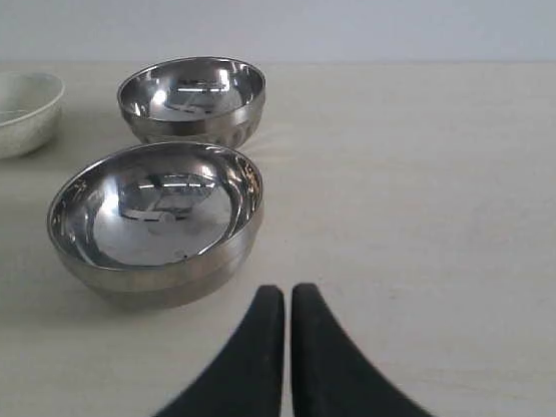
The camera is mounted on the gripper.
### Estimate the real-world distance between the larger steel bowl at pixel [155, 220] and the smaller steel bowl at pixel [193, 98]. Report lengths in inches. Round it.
Approximately 6 in.

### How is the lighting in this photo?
The lighting is fairly even and soft, with some bright reflections on the shiny surfaces.

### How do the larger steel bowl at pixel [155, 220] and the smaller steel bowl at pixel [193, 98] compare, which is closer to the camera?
The larger steel bowl.

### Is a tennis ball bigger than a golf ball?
Yes, a tennis ball is bigger than a golf ball.

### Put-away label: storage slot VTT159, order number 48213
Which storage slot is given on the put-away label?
Slot VTT159

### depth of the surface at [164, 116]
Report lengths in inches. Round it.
Approximately 19 in.

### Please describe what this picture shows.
Two shiny metal bowls and part of a white bowl sit on a pale surface, with dark gripper fingers reaching in from the bottom.

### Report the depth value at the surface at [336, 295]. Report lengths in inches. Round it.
Approximately 14 in.

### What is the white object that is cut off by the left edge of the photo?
It looks like a white bowl.

